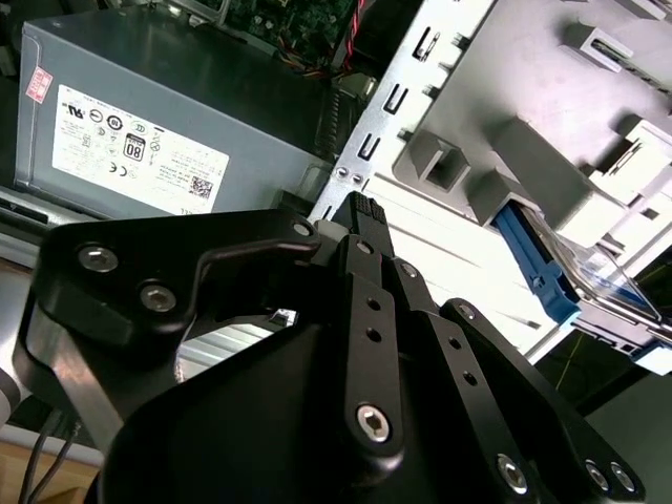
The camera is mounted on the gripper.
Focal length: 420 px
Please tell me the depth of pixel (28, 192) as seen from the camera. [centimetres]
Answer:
Roughly 20.4 centimetres from the viewpoint.
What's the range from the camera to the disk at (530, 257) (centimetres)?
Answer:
28.5 centimetres, roughly.
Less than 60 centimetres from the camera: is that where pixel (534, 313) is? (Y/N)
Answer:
Y
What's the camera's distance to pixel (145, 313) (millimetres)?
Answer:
It's about 68 millimetres away.
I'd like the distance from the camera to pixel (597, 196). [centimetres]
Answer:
Depth: 21.5 centimetres.
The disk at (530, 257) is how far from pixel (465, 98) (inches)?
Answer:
Looks like 5.3 inches.
